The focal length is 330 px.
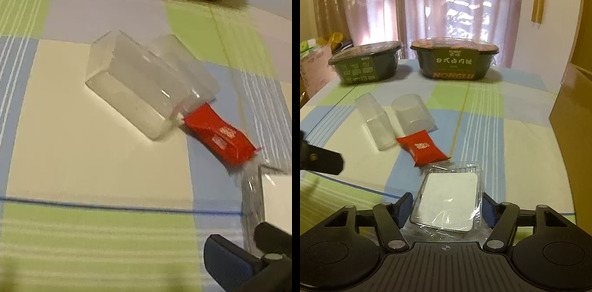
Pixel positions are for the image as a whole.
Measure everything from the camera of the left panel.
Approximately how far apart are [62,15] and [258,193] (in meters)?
0.277

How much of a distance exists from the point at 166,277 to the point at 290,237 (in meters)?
0.094

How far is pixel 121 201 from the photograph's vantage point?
253 mm

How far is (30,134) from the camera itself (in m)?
0.259

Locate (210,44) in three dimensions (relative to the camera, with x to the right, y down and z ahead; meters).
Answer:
(0.082, -0.126, 0.396)

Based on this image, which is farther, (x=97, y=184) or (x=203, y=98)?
(x=203, y=98)

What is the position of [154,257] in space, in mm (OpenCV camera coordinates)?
(8, 82, 236)

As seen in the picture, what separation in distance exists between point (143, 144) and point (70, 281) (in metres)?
0.130

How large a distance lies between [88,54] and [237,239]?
0.224 meters

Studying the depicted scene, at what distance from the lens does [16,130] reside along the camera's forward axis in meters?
0.256

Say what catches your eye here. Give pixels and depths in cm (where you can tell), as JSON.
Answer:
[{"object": "clear wrapper", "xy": [288, 205]}, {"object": "red packet", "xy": [222, 139], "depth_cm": 28.9}, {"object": "clear plastic box", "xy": [133, 88]}, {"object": "frosted cup", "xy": [186, 63], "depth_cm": 34.6}]

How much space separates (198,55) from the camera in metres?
0.375

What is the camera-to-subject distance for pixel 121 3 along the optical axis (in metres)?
0.389

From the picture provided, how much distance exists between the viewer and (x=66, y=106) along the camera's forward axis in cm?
28.4

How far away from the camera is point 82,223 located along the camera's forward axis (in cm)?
23.4

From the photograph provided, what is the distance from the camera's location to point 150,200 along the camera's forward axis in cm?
26.0

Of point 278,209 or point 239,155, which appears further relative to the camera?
point 239,155
